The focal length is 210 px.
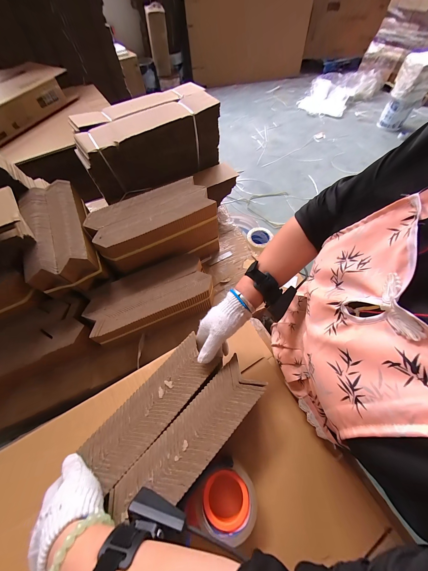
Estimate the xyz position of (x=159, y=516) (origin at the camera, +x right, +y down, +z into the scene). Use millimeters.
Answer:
(-61, 259, 230)

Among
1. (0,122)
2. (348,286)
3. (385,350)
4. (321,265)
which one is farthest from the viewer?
(0,122)

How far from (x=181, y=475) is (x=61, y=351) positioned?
1.346 feet

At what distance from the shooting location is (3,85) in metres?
1.061

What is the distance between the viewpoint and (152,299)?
1.833 feet

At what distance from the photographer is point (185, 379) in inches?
13.87

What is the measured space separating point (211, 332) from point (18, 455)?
483 millimetres

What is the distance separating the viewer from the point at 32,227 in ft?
1.838

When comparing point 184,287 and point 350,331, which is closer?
point 350,331

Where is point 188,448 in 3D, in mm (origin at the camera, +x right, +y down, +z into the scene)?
(-38, 243, 308)

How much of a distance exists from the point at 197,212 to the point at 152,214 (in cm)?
12.6

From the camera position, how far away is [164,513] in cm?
23.4

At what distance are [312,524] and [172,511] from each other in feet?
0.930

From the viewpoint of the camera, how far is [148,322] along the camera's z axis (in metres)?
0.556

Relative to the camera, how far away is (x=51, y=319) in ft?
1.785

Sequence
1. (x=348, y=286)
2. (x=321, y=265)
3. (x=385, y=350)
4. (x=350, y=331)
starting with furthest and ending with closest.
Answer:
(x=321, y=265), (x=348, y=286), (x=350, y=331), (x=385, y=350)

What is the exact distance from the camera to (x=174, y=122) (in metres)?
0.647

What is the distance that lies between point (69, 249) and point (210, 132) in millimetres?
628

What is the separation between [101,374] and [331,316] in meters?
0.601

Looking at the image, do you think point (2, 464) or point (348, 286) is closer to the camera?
point (348, 286)

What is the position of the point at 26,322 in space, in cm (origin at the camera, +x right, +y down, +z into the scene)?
(-49.1, 9.8, 53.8)

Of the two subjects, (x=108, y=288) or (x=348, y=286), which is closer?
(x=348, y=286)

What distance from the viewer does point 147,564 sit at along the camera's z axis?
0.173 metres
